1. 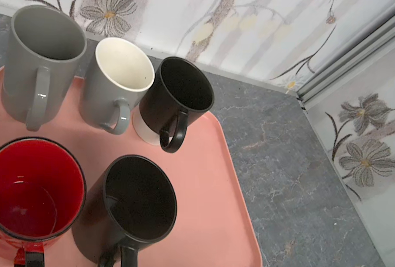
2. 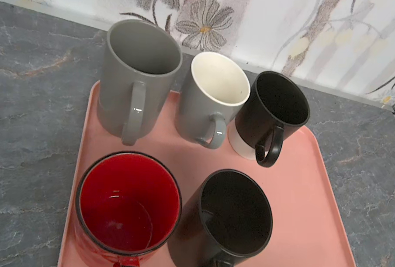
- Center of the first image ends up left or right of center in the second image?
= right
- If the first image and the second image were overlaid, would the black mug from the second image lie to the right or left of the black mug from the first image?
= right
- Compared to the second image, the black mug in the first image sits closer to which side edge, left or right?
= left
